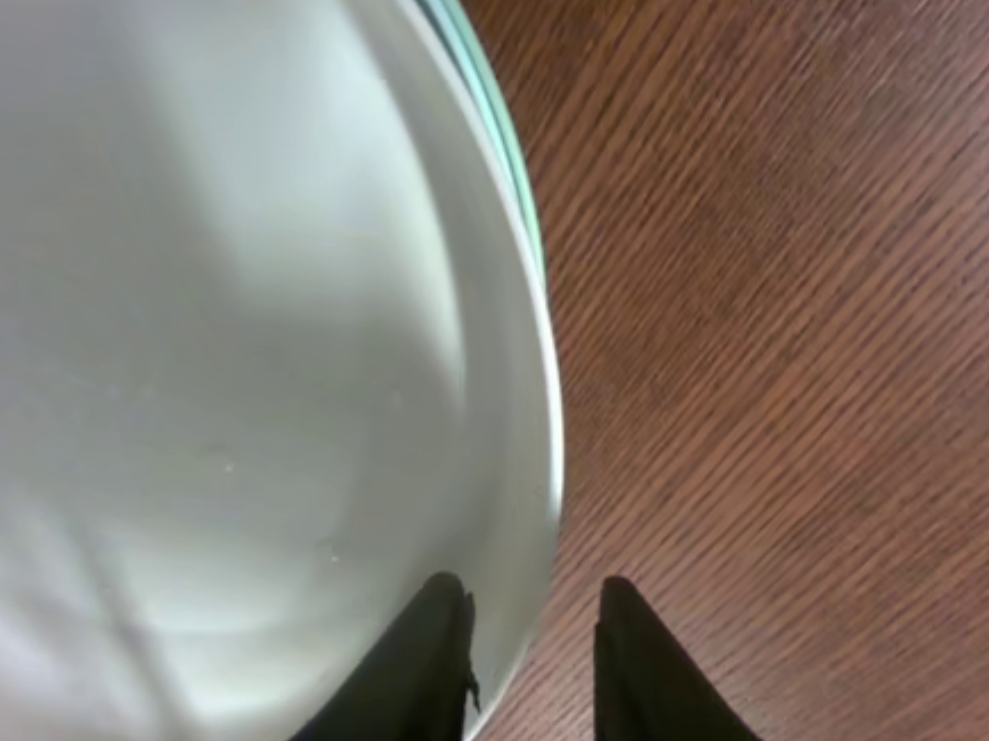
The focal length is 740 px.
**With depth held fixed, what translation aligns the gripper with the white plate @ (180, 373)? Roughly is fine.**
7 cm to the left, 1 cm up

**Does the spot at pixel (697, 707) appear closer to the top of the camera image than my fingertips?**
no

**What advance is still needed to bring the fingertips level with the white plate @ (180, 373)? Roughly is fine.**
5 cm

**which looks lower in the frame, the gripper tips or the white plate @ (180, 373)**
the gripper tips

